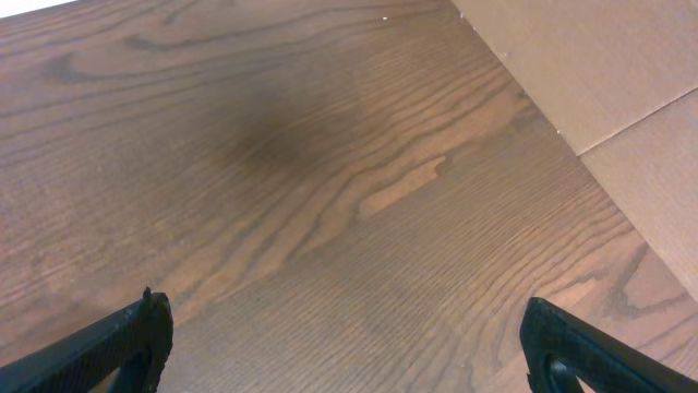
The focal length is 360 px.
What is the distance between the camera and point x=132, y=205 (centimetres)? Digits only.
30.8
Compare point x=425, y=335 with point x=494, y=119: which one is closer to the camera?
point x=425, y=335
Judge whether point x=304, y=282 lies more than 20cm away from the camera. True or false?
true
I need to know if point x=670, y=262 is closer than 20cm to the camera. True or false?
false
Give an estimate of the distance between point x=481, y=122 and point x=405, y=342. In centimetres, please. Digits only.
25.9
Range to point x=405, y=342 (centimetres)? Digits only.
31.1
distance camera point x=481, y=122
In centimetres, please. Digits only.
41.2
Using depth, how far is point x=132, y=205 from point x=304, y=282 (centimetres)? Digits only.
16.5
